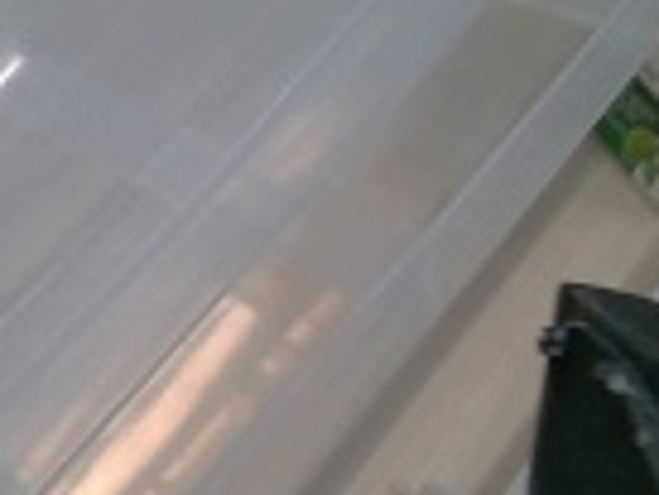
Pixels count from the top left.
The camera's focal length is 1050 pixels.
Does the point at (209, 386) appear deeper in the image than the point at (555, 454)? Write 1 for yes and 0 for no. 1
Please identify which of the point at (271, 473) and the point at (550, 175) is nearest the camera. The point at (271, 473)
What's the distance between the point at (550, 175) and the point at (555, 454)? 249 mm
